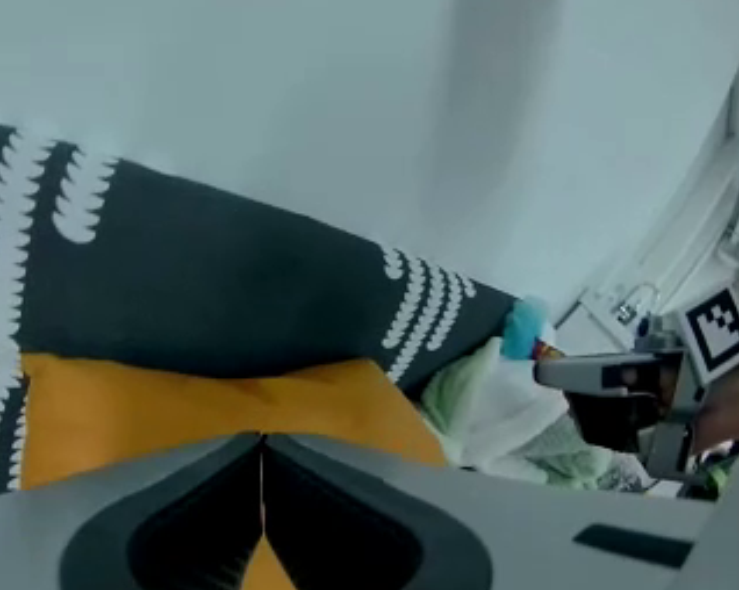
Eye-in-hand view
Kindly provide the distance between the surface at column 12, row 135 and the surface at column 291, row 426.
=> They're about 43.1 cm apart.
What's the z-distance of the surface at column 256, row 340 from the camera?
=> Around 46.7 cm.
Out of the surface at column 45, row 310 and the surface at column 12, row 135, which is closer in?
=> The closer one is the surface at column 12, row 135.
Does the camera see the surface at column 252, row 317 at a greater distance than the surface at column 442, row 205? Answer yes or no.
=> No.
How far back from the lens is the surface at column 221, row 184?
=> Roughly 40.1 cm.
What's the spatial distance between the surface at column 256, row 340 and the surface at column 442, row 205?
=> ~42.1 cm
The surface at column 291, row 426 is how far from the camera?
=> The surface at column 291, row 426 sits about 37.4 cm away.
